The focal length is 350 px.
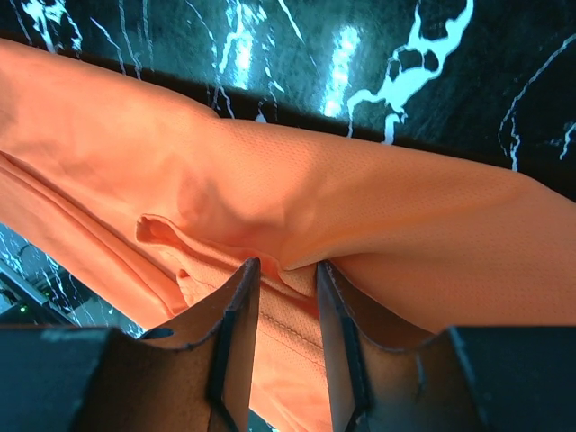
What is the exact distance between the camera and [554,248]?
0.350 ft

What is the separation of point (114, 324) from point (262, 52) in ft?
1.275

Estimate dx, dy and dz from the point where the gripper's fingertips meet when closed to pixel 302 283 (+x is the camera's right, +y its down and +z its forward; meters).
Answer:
(0.007, 0.008, 0.003)

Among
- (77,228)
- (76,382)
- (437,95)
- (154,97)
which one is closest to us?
(76,382)

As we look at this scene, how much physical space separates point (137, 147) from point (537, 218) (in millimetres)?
182

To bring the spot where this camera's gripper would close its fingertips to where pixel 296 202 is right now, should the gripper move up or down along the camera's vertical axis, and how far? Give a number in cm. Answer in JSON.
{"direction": "up", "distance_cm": 2.6}

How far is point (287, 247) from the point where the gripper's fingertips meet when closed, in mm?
10

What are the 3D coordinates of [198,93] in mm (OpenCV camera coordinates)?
(-45, -61, 168)

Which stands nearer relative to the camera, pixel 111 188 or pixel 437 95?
pixel 437 95

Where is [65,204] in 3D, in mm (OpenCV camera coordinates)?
(-166, -11, 257)

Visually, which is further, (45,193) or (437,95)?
(45,193)

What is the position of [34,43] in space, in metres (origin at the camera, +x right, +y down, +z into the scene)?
(-0.163, -0.112, 0.221)

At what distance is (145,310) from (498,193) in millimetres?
241

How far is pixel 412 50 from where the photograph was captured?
0.364ft

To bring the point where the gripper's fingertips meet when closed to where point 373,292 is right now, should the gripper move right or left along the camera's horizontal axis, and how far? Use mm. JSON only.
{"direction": "right", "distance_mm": 34}

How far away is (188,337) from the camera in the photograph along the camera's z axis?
0.072 m

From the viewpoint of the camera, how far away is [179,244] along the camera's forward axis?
19.1 centimetres

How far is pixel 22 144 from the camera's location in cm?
25.0

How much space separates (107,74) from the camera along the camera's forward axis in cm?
18.4

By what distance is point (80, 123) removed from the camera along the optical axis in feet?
0.674

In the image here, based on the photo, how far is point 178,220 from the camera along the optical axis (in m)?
0.193

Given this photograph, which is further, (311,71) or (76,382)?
(311,71)

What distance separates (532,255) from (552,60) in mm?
57

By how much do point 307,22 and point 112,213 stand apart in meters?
0.177

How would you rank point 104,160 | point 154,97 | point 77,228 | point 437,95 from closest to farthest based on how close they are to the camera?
point 437,95 < point 154,97 < point 104,160 < point 77,228

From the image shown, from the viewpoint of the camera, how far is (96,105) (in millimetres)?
190
